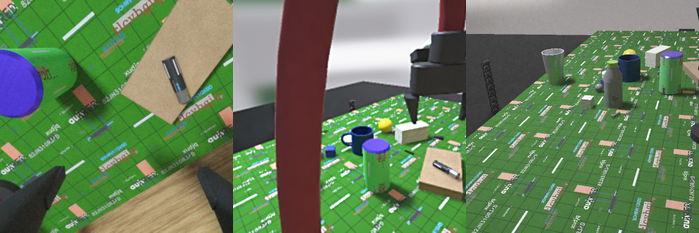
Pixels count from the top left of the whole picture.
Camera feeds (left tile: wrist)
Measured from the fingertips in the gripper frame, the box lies 8.1 centimeters right, 7.4 centimeters up and 16.4 centimeters forward.
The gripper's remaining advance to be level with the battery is 14.5 centimeters.
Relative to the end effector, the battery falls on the right.
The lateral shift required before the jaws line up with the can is 9.9 centimeters left.
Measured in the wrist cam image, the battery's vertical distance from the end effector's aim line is 3.7 centimeters up.
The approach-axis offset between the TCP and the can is 6.7 centimeters.
